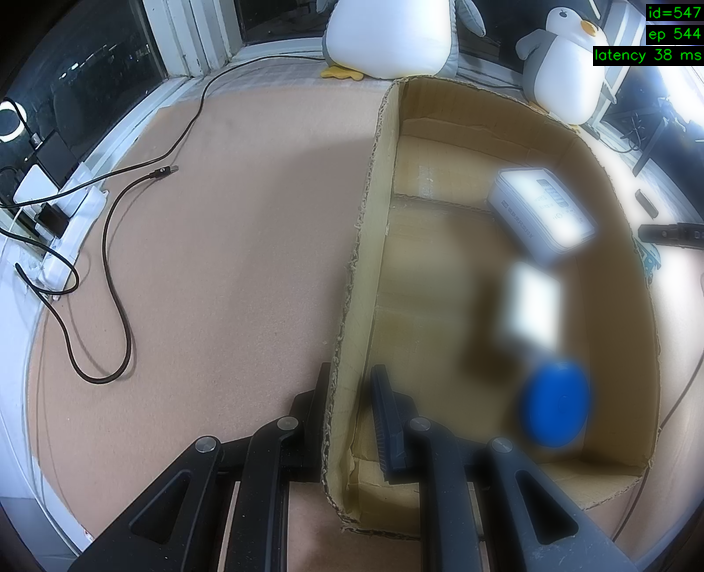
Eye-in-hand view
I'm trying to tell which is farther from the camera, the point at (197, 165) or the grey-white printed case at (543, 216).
point at (197, 165)
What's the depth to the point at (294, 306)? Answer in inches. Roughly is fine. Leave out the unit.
6
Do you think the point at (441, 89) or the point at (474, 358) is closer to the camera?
point at (474, 358)
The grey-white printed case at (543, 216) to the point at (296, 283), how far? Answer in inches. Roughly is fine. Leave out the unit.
6
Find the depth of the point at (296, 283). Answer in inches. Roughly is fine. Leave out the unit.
6
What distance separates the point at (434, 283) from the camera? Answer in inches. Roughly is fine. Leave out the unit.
6
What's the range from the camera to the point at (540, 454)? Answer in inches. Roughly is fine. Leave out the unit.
4
